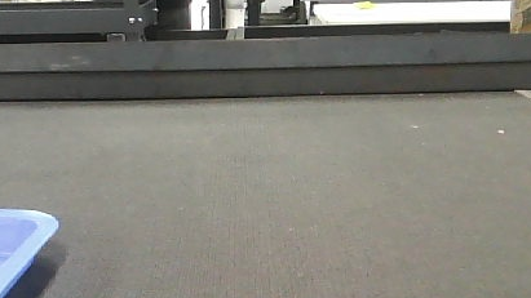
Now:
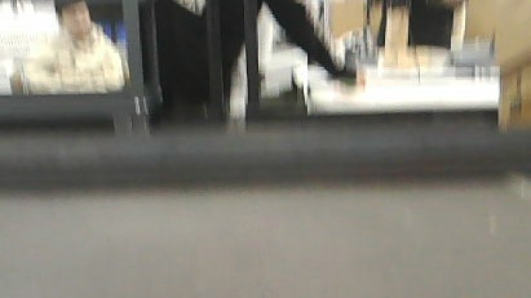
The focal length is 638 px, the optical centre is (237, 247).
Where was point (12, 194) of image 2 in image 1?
[1, 104]
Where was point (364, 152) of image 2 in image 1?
[370, 59]
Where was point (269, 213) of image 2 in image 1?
[269, 121]
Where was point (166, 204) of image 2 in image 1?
[161, 113]
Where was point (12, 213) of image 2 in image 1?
[1, 122]
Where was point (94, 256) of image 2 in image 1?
[87, 162]
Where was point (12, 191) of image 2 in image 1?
[1, 101]
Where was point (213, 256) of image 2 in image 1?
[210, 162]
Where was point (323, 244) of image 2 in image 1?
[325, 150]
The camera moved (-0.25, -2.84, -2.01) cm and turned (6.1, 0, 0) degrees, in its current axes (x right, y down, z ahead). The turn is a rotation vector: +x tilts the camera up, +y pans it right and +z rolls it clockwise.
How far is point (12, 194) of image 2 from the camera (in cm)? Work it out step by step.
Match in image 1: (1, 104)
Lens distortion: small
Corrected for the turn = (1, 104) rotated by (-6.1, 0, 0) degrees = (5, 174)
Parallax in y = 174 − 194 = -20 px
Pixels from centre = 174 − 247 = -73 px
Depth = (focal length × move down − pixels from centre × move ahead) / parallax = (638 × (-2.84) − (-73) × (-2.01)) / (-20) = (-1811.92 − 146.73) / (-20) = -1958.65 / (-20) = 97.9 cm
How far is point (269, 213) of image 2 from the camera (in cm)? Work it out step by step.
Match in image 1: (269, 121)
Lens distortion: small
Corrected for the turn = (269, 121) rotated by (-6.1, 0, 0) degrees = (269, 190)
Parallax in y = 190 − 213 = -23 px
Pixels from centre = 190 − 247 = -57 px
Depth = (focal length × move down − pixels from centre × move ahead) / parallax = (638 × (-2.84) − (-57) × (-2.01)) / (-23) = (-1811.92 − 114.57) / (-23) = -1926.49 / (-23) = 83.8 cm
